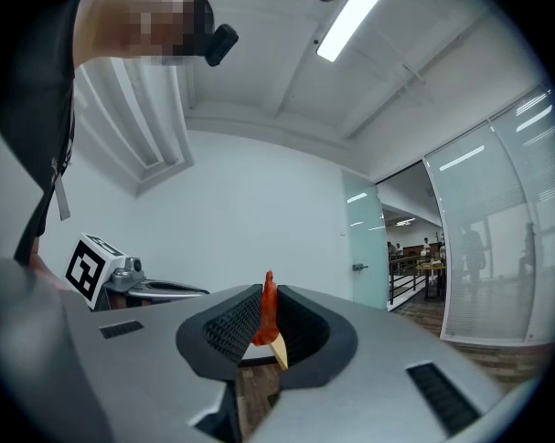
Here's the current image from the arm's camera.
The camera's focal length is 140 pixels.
Compute the depth of the point at <325, 215> in camera coordinates. Give it in cm. Write numbers in words.
one hundred sixty-two centimetres
In terms of depth, which comes first from the camera: the small orange-red shrimp or the point at <293, 148>? Write absent for anything that's not in the picture.
the small orange-red shrimp
Quick one: depth of the point at <368, 295> in cm? Write numbers in words.
one hundred fifty-three centimetres
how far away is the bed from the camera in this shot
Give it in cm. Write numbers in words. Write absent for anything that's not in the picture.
absent
